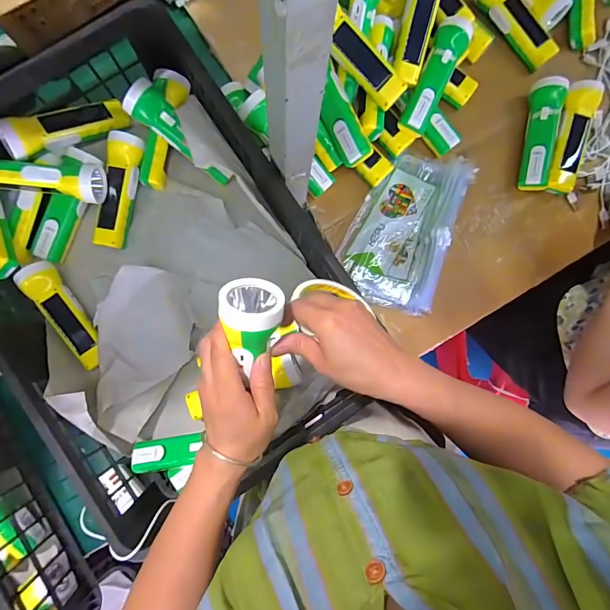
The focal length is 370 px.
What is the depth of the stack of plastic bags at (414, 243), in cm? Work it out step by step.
Edges: (422, 157), (374, 304)
True size ≈ 24.2 cm
Size in the image = √((422 - 374)² + (304 - 157)²) = 155 px
Depth = focal length × true size / size in the image = 370 × 24.2 / 155 = 57.8 cm
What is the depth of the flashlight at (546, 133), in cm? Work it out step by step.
Edges: (552, 76), (527, 191)
True size ≈ 18.8 cm
Size in the image = √((552 - 527)² + (191 - 76)²) = 118 px
Depth = focal length × true size / size in the image = 370 × 18.8 / 118 = 58.9 cm
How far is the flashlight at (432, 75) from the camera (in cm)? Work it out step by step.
Edges: (461, 16), (414, 132)
True size ≈ 19.1 cm
Size in the image = √((461 - 414)² + (132 - 16)²) = 125 px
Depth = focal length × true size / size in the image = 370 × 19.1 / 125 = 56.5 cm
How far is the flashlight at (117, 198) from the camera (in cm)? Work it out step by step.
Edges: (127, 131), (111, 248)
True size ≈ 18.0 cm
Size in the image = √((127 - 111)² + (248 - 131)²) = 118 px
Depth = focal length × true size / size in the image = 370 × 18.0 / 118 = 56.4 cm
